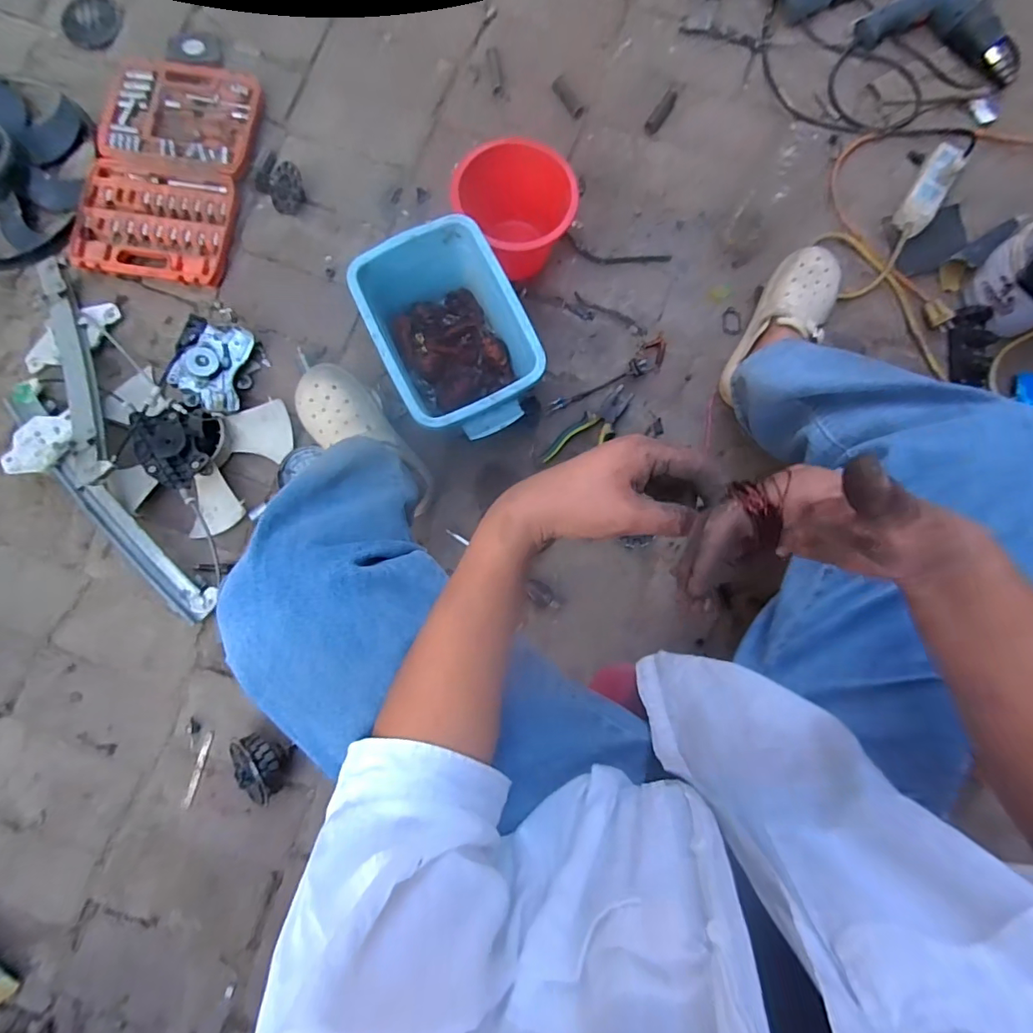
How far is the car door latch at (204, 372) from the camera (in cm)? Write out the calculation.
Edge pixels: (232, 323), (204, 410)
Real size ≈ 14.2 cm
Apparent size = √((232 - 204)² + (410 - 323)²) = 91 px
Focal length ≈ 500 px
Depth = focal length · real size / apparent size = 500 · 14.2 / 91 = 78.0 cm
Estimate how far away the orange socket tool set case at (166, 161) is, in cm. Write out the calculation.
Edge pixels: (193, 64), (142, 279)
Real size ≈ 37.4 cm
Apparent size = √((193 - 142)² + (279 - 64)²) = 221 px
Depth = focal length · real size / apparent size = 500 · 37.4 / 221 = 84.6 cm
